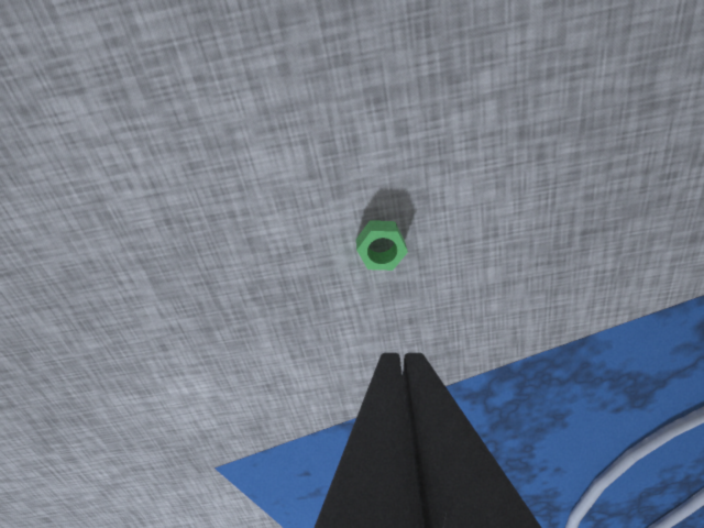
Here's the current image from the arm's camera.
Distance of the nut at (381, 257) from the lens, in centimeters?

15.9 cm

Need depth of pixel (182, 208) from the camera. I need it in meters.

0.151 m

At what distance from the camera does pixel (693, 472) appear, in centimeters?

24.4 cm

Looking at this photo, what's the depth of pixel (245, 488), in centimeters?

24.2 cm

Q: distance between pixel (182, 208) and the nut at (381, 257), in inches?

2.9 in

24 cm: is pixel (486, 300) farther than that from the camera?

no

